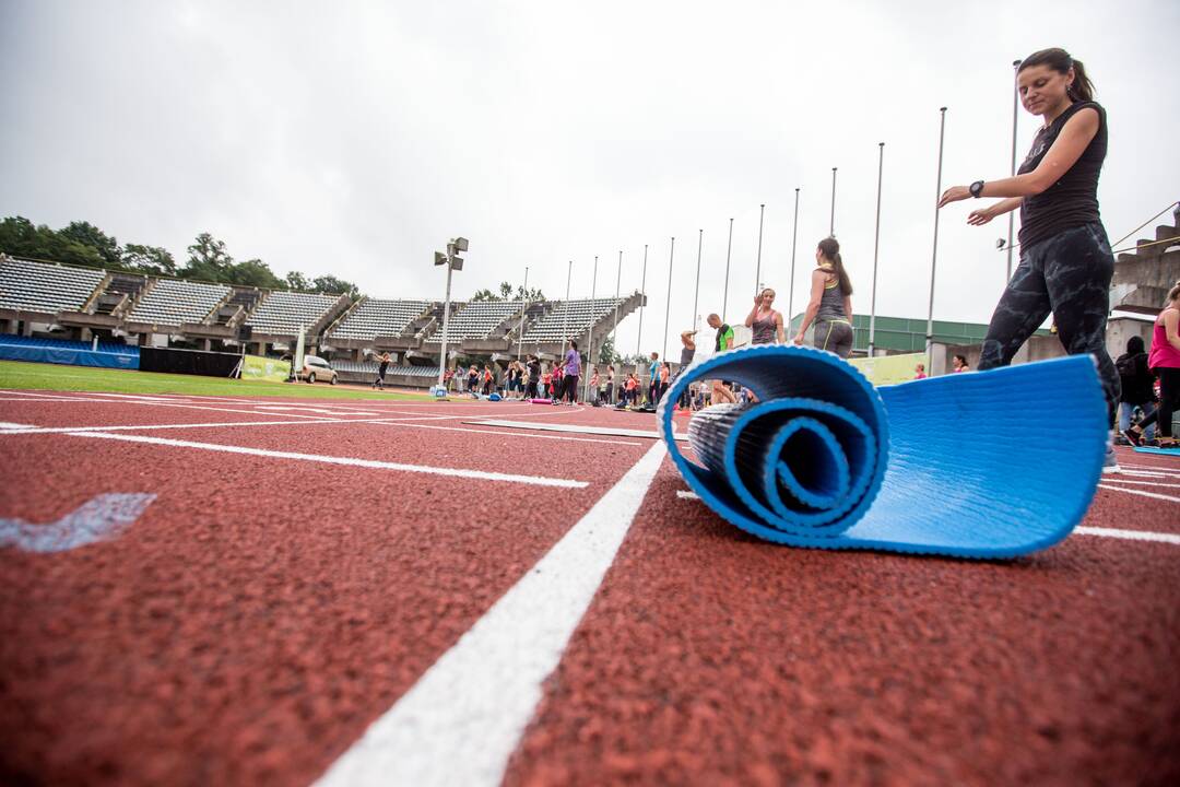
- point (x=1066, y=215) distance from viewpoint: 238 cm
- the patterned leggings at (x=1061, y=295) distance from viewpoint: 238 cm
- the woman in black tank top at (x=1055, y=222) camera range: 240 cm
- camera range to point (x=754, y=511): 153 cm
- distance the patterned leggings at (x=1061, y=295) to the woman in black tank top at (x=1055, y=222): 30 cm
